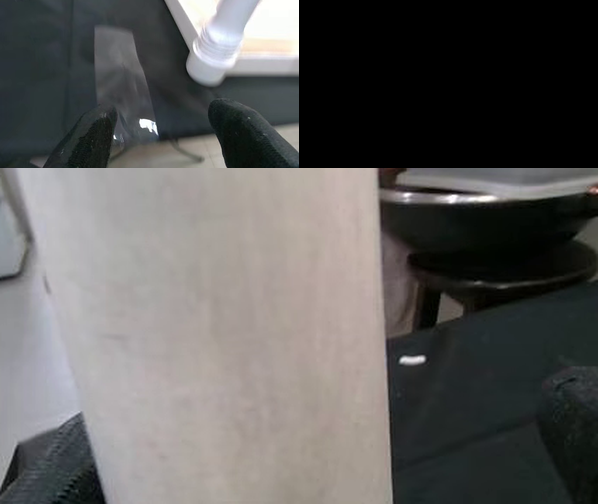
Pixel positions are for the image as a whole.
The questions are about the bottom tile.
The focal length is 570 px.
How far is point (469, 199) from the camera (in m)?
0.722
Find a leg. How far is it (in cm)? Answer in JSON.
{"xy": [220, 330], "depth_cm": 5.1}
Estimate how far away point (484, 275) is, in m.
0.797
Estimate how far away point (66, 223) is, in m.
0.052
